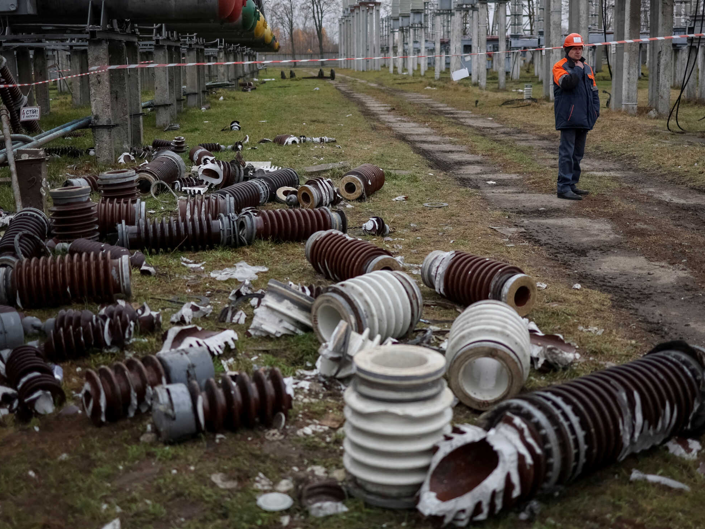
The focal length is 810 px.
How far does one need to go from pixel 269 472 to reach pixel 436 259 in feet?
9.35

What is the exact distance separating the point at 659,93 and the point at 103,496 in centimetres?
2014

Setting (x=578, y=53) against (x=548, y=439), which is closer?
(x=548, y=439)

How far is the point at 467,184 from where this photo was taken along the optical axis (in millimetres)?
11542

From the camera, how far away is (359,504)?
133 inches

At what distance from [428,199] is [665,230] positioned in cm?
294

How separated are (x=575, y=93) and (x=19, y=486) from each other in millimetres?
8699

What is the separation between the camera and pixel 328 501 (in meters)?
3.35

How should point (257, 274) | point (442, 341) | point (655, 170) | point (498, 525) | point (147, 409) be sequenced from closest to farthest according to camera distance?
point (498, 525) < point (147, 409) < point (442, 341) < point (257, 274) < point (655, 170)

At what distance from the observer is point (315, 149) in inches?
563

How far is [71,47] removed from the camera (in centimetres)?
1910

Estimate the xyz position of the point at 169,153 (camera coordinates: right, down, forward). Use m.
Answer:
(-2.40, -1.46, 10.77)

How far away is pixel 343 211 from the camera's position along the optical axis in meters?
8.21

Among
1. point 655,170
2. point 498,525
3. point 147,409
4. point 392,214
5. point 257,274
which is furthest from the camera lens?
point 655,170

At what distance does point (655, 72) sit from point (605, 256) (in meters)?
15.1

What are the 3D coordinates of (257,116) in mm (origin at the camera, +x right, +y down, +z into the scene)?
(-2523, -3913, 21570)

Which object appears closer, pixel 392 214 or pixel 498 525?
pixel 498 525

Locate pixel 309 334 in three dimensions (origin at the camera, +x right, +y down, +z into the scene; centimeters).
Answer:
(-28, 45, 525)

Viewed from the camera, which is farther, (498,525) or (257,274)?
(257,274)

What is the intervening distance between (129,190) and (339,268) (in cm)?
349

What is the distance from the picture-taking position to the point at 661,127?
17.8 metres

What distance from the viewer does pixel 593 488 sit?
3521mm

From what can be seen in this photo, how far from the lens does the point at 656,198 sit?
1034 cm
